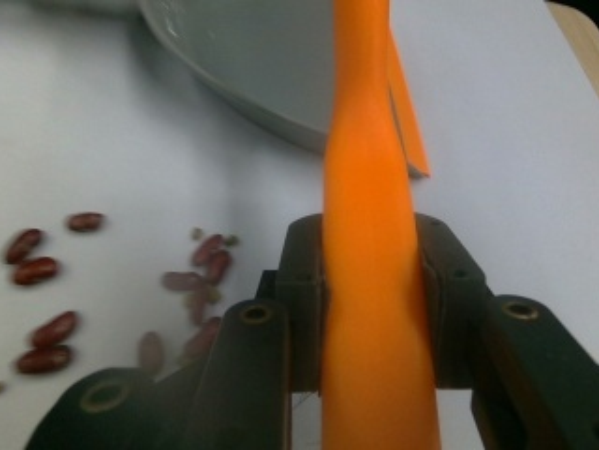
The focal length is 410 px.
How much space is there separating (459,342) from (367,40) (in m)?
0.060

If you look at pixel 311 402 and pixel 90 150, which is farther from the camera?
pixel 90 150

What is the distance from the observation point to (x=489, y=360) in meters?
0.065

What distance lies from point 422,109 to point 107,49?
0.569ft

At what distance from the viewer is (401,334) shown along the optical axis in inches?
2.88

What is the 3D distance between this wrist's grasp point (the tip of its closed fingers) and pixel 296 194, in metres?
0.084

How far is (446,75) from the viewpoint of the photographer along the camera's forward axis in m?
0.263

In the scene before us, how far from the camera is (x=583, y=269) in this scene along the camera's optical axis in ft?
0.676

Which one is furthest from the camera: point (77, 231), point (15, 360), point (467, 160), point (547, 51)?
point (547, 51)

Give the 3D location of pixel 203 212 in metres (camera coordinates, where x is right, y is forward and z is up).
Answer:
(-0.040, 0.176, 0.005)

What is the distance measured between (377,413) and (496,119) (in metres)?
0.239

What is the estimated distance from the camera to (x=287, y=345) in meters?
0.063

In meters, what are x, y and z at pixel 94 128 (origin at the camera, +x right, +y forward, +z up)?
(-0.090, 0.185, 0.042)

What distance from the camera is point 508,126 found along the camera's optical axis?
251mm

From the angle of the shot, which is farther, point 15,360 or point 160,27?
point 160,27

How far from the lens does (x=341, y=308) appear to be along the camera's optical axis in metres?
0.078

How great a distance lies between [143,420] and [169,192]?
0.437 feet

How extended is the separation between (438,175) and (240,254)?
0.385ft

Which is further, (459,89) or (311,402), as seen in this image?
(459,89)

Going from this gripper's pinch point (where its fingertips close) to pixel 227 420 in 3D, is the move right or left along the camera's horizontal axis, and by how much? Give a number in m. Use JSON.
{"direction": "left", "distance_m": 0.026}

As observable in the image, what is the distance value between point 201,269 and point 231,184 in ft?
0.140

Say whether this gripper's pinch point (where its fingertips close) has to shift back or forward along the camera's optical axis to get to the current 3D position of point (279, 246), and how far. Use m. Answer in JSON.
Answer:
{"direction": "forward", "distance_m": 0.064}

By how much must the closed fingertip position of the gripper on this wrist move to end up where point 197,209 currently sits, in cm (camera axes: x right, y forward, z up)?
(-6.0, 6.5, 1.3)

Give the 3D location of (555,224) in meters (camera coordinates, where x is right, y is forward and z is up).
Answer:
(0.144, 0.218, 0.001)

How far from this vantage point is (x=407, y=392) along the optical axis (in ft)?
0.225

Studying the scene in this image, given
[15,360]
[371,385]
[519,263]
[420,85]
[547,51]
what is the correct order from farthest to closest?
[547,51] → [420,85] → [519,263] → [15,360] → [371,385]

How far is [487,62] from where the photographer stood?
28.1 centimetres
